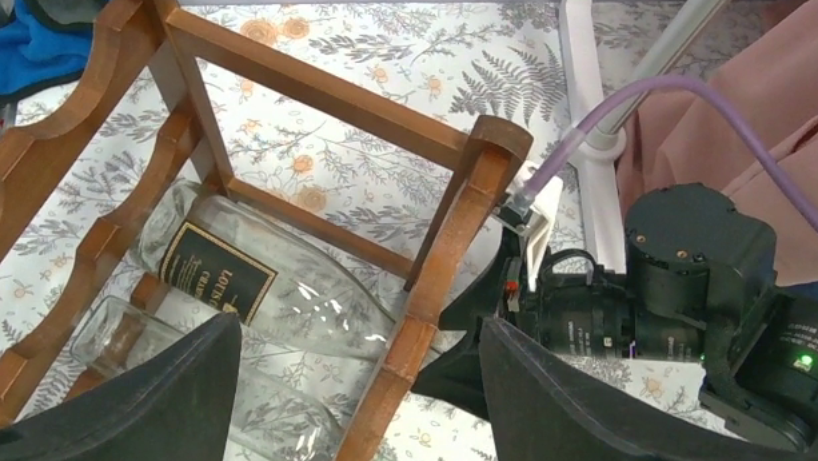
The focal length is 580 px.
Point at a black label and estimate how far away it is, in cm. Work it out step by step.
Pixel: (204, 267)
Edges: (168, 247), (262, 297)
Apparent size = sqrt((262 - 168)^2 + (297 - 247)^2) = 106 px
Actual size: about 8.3 cm
Distance from the camera = focal length * actual size / apparent size = 580 * 8.3 / 106 = 45.4 cm
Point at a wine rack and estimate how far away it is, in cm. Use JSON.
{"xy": [154, 36], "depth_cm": 31.5}
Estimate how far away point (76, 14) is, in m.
0.539
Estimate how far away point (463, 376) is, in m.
0.403
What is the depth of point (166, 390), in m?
0.094
